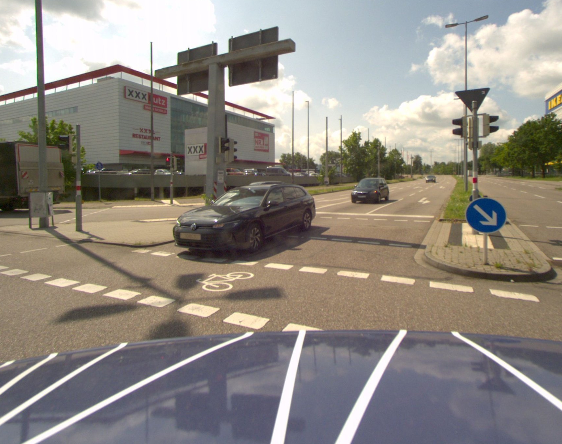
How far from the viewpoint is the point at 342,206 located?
68.6 ft

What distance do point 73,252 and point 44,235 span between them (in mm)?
3670

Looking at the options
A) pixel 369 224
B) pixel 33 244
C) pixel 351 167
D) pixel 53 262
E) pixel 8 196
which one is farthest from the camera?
pixel 351 167

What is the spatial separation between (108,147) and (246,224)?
86032 millimetres

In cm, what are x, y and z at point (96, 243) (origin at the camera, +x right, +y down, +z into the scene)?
(-511, 55, 896)

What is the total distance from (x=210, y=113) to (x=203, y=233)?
575cm

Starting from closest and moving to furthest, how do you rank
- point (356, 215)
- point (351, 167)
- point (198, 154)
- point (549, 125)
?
point (356, 215), point (198, 154), point (351, 167), point (549, 125)

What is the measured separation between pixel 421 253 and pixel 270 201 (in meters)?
4.14

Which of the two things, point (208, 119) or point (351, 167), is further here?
point (351, 167)

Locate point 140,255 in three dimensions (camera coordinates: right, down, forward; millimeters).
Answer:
(-3342, 752, 7650)

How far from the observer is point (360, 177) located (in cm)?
5643

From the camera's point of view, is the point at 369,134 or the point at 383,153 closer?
the point at 369,134

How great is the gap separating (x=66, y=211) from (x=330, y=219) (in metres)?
15.9

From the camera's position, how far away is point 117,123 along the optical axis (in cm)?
7526

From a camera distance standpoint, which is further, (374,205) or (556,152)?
(556,152)

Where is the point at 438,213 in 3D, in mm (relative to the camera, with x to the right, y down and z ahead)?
(8409, -488, 15231)

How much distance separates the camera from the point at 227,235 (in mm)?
6121

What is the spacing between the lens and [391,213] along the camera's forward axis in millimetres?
15584

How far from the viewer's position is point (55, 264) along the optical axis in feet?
22.9

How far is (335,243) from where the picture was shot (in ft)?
30.0

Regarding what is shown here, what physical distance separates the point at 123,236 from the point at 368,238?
7.82 meters

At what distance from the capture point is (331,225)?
13.0 meters

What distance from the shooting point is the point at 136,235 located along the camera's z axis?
32.8 feet
